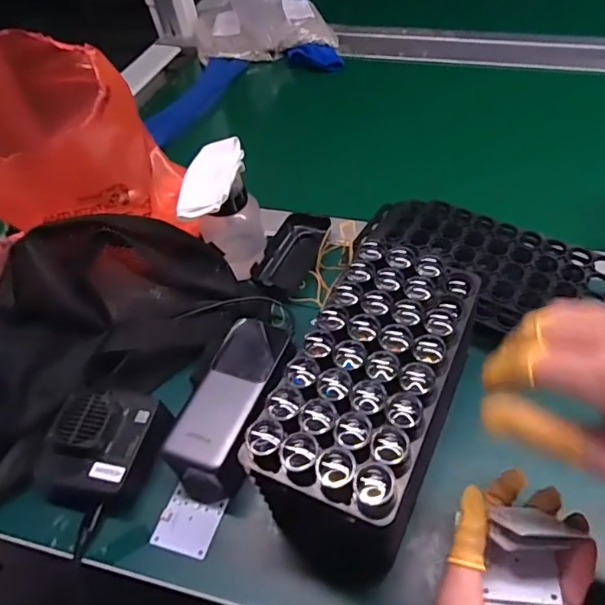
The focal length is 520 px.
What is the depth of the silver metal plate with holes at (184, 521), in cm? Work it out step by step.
Edges: (181, 484), (155, 546)
Physical size ≈ 5.1 cm
Apparent size = √((181 - 155)² + (546 - 484)²) = 67 px
Depth = focal length × physical size / apparent size = 520 × 5.1 / 67 = 39.6 cm
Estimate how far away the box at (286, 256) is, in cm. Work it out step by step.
Edges: (309, 214), (271, 297)
Physical size ≈ 9.9 cm
Apparent size = √((309 - 271)² + (297 - 214)²) = 91 px
Depth = focal length × physical size / apparent size = 520 × 9.9 / 91 = 56.6 cm
